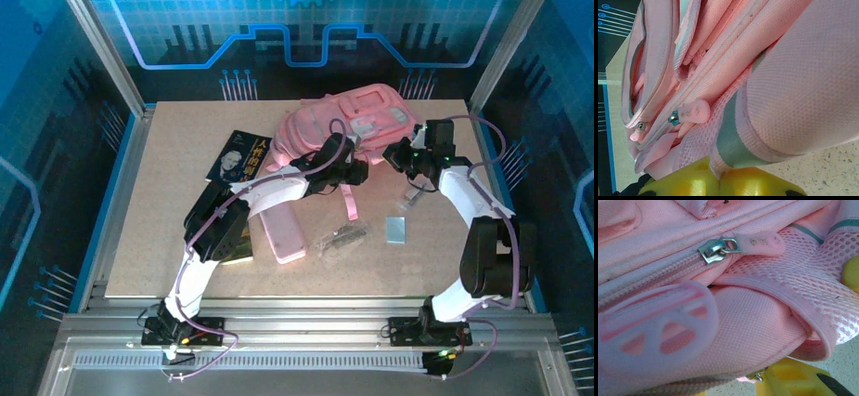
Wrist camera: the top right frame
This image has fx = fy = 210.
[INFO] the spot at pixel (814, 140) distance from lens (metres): 0.06
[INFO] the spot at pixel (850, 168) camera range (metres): 0.20
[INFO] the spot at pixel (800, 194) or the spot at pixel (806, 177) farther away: spot at pixel (806, 177)
